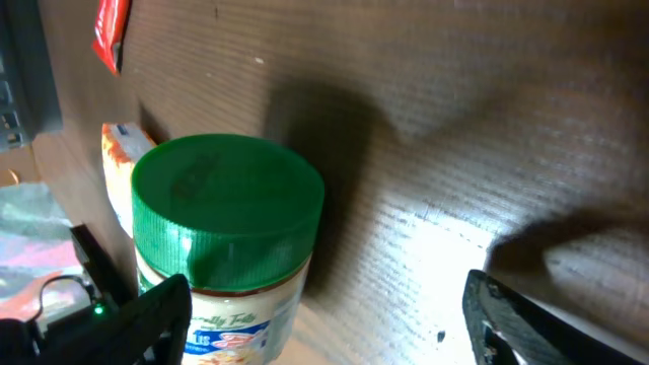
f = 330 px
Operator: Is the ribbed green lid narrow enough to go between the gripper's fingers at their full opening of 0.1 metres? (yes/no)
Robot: yes
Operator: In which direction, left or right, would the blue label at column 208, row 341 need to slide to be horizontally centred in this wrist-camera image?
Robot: right
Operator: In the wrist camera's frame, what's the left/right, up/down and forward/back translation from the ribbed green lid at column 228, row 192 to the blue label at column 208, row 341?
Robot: 0.008 metres left, then 0.050 metres down, then 0.003 metres forward
